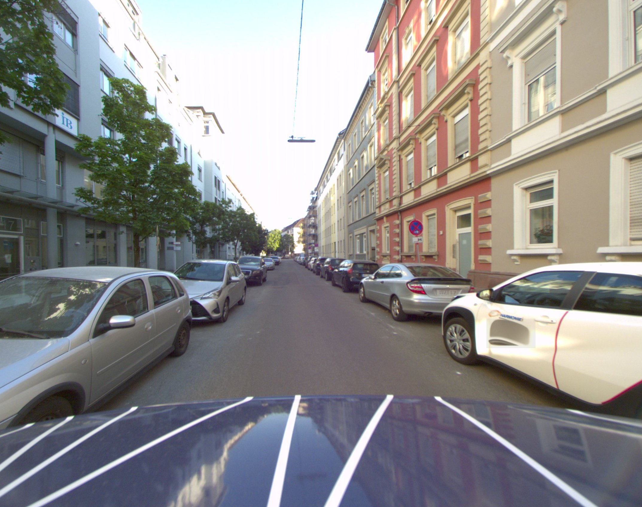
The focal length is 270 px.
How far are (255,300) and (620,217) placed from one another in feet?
33.4

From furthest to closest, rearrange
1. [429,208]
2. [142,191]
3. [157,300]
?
[429,208]
[142,191]
[157,300]

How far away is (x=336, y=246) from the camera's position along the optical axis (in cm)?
3786

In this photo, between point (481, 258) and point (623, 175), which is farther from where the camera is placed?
point (481, 258)

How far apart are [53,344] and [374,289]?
6.97m

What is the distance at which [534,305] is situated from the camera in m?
3.07

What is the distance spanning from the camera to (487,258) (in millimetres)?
9873

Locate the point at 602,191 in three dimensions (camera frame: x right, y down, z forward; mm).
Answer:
(6041, -1332, 6485)

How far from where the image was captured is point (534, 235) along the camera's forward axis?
8614mm

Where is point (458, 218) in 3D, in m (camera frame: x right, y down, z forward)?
(5.63, -1.43, 11.86)

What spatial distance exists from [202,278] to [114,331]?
531 centimetres

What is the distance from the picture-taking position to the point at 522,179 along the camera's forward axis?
8.45 m

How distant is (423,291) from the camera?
6.01 metres

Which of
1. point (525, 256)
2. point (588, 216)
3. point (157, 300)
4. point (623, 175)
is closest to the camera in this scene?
point (157, 300)

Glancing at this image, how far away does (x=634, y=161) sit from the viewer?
19.5ft

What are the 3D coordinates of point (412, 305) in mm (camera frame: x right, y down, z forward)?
(1947, 1135, 6058)

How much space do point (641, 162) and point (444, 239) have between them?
661 cm

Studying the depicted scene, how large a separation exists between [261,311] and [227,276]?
5.64 feet

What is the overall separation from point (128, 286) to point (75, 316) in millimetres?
832

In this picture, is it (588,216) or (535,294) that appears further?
(588,216)

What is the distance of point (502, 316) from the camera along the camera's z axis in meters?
3.35

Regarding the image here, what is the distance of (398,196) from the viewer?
16895 millimetres

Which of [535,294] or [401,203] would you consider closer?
[535,294]
